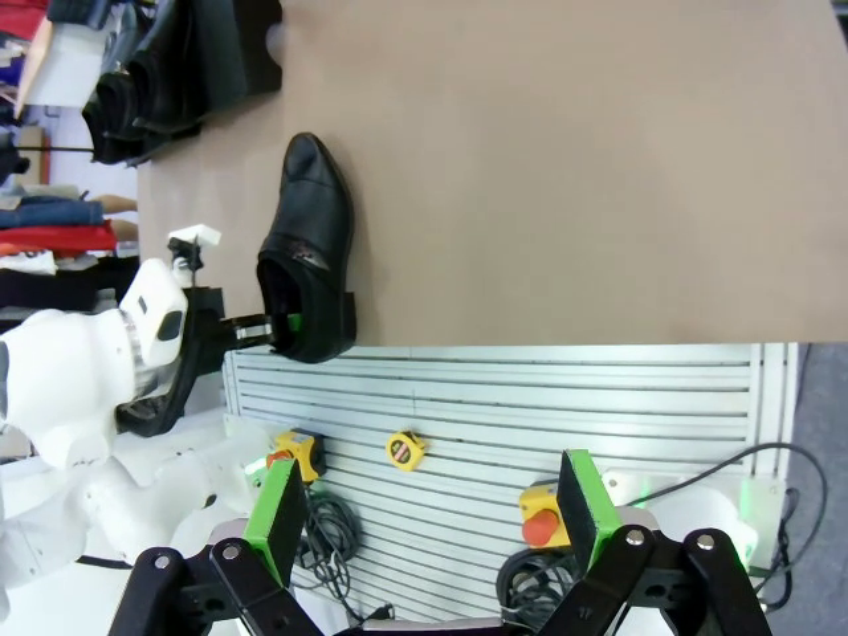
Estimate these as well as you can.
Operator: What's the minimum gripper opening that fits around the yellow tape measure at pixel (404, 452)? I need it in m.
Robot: 0.062m
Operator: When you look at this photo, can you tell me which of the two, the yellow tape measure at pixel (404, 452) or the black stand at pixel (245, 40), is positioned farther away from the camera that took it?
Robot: the yellow tape measure
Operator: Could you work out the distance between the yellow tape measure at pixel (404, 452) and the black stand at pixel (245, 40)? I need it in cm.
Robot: 65.6cm
